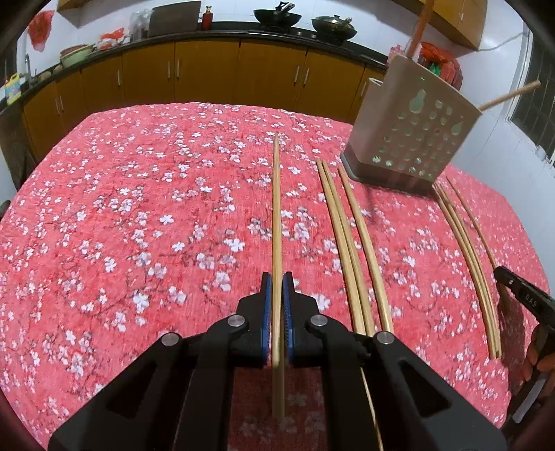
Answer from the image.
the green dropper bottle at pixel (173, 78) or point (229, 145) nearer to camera Green dropper bottle not visible
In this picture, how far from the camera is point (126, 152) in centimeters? 19.1
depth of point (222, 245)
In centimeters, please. 14.2
